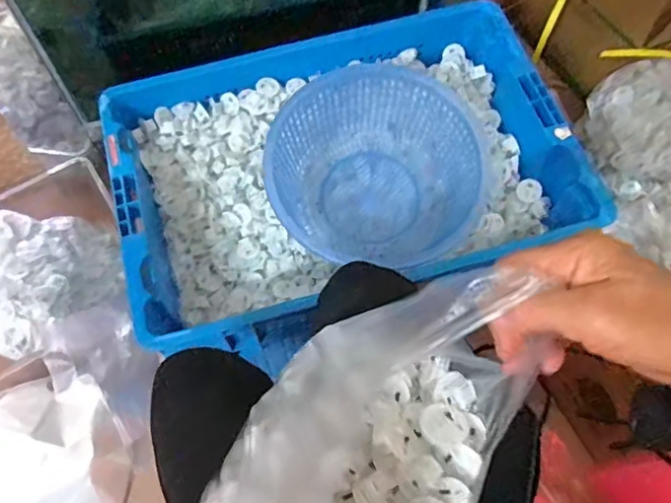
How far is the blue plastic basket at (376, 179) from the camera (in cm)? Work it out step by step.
Edges: (262, 162), (489, 164)
Physical size ~ 30.6 cm
Size in the image = sqrt((489 - 262)**2 + (164 - 162)**2) = 227 px
Focal length ~ 560 px
Distance from the camera = focal length * physical size / size in the image = 560 * 30.6 / 227 = 75.5 cm
